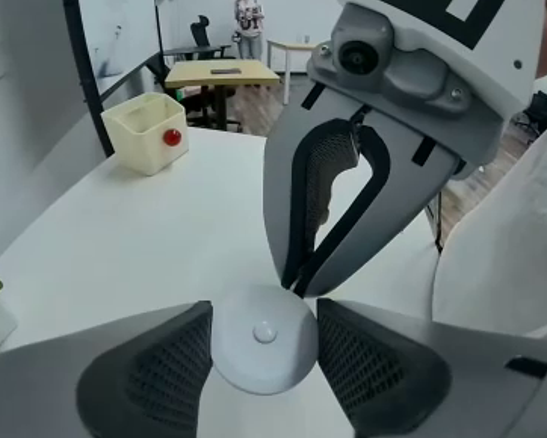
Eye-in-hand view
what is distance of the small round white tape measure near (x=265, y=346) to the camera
2.8 in.

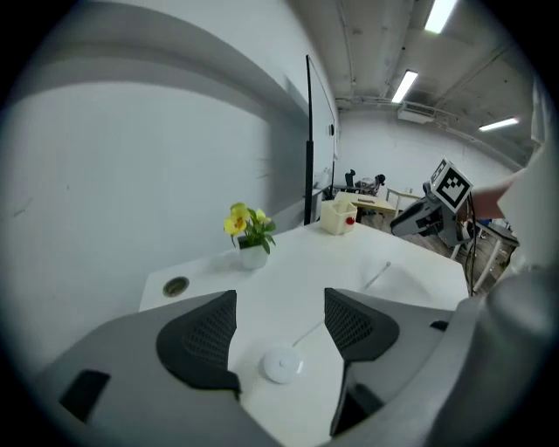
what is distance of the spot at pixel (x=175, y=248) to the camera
16.7 in.

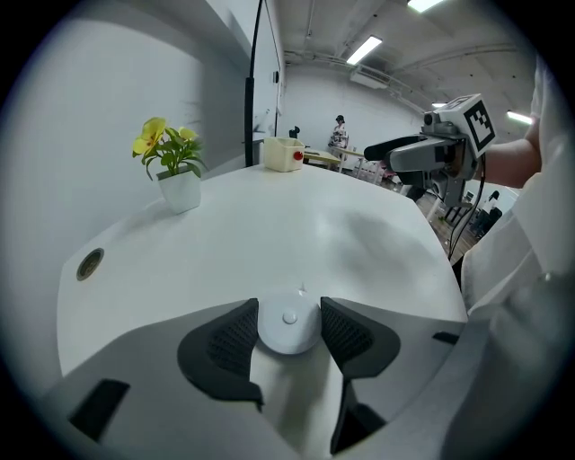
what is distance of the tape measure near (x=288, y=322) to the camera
3.3 in.

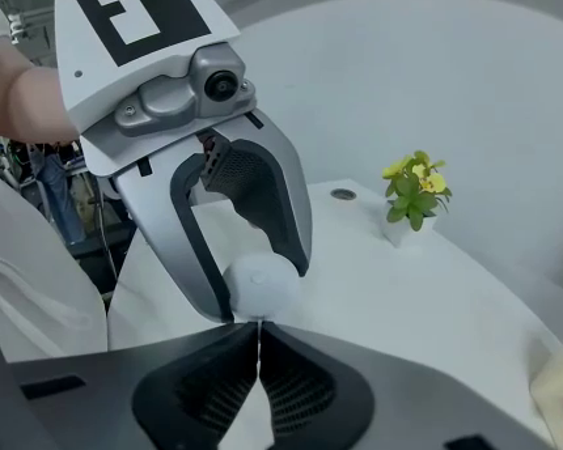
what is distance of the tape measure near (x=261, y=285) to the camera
4.9 in.

